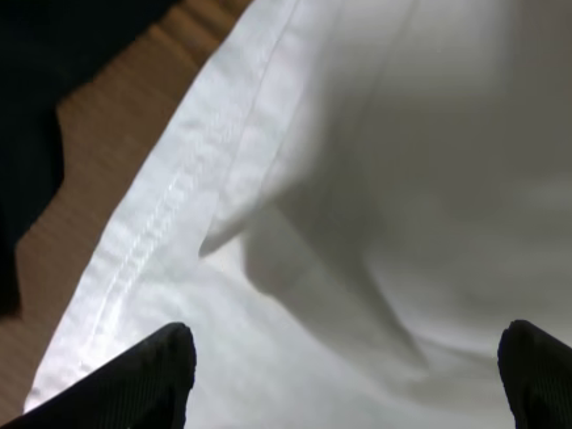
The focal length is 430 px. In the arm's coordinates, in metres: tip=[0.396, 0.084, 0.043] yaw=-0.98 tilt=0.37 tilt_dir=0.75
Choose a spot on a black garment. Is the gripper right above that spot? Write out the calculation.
Black garment: at (34, 17)
Where the gripper would land: (354, 275)
Gap right in the picture ≈ -0.102 m
Gap up in the picture ≈ 0.084 m
Picture right, in the arm's axes = (cos(yaw), sin(yaw)) = (cos(-0.98), sin(-0.98)) = (0.557, -0.830)
Picture up, in the arm's axes = (-sin(yaw), cos(yaw)) = (0.830, 0.557)
Move = gap right × picture right + gap up × picture up = -0.102 × (0.557, -0.830) + 0.084 × (0.830, 0.557) = (0.013, 0.131) m
New position = tip + move = (0.396, 0.084) + (0.013, 0.131) = (0.409, 0.215) m
Distance to move = √(0.013² + 0.131²) = 0.132 m
Lined up (within 0.02 m)? 0.132 ≥ 0.02, so no
